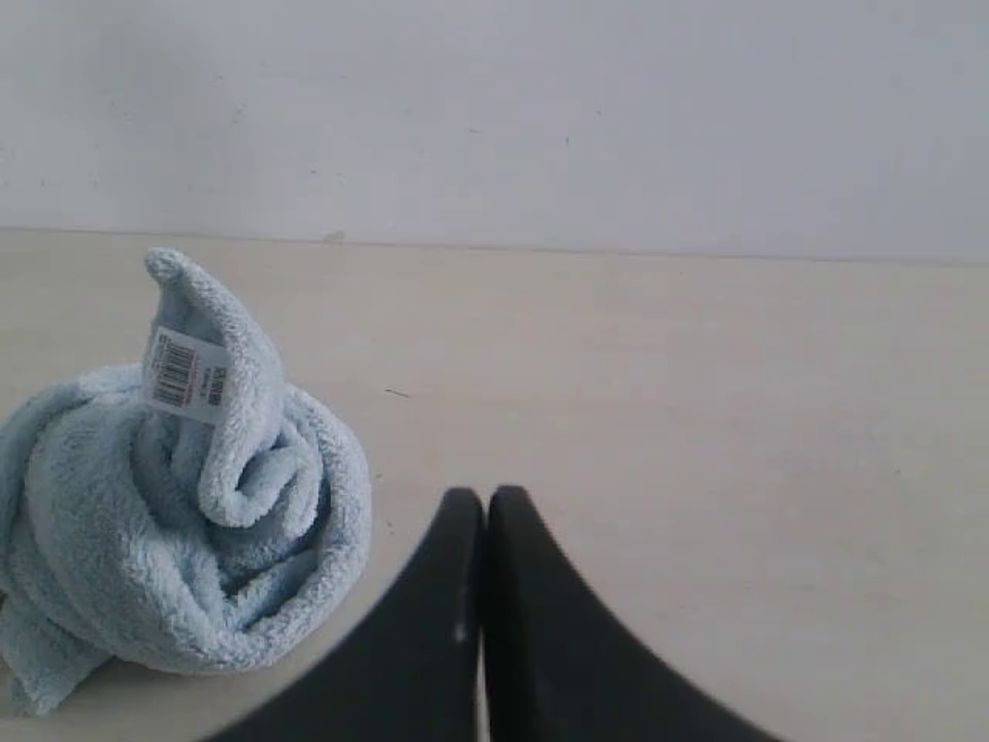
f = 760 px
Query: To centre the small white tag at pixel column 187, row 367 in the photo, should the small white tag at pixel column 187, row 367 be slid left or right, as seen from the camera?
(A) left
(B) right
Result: B
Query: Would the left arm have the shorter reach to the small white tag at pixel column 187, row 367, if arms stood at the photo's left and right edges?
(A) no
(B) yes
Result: B
